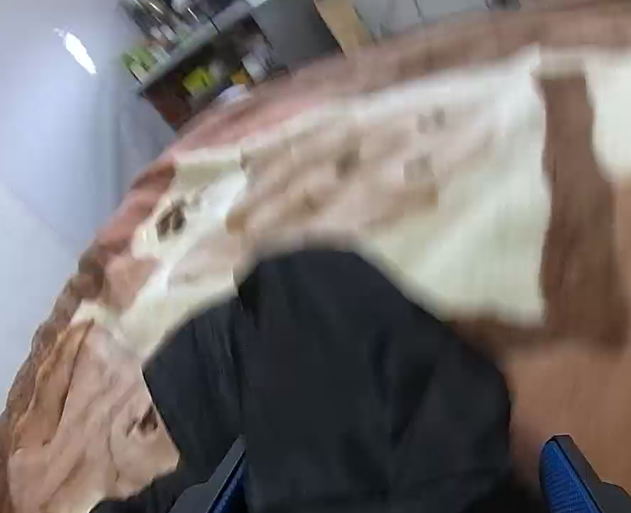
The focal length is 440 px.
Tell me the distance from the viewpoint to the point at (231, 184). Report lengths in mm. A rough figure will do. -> 700
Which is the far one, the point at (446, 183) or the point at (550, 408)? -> point at (446, 183)
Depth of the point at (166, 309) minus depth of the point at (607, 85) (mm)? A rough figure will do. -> 182
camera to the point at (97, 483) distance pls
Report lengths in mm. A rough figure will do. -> 411
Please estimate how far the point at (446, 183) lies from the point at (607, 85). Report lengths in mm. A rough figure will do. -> 223
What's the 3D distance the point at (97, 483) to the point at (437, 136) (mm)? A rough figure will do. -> 549
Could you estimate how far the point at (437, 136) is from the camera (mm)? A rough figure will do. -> 464
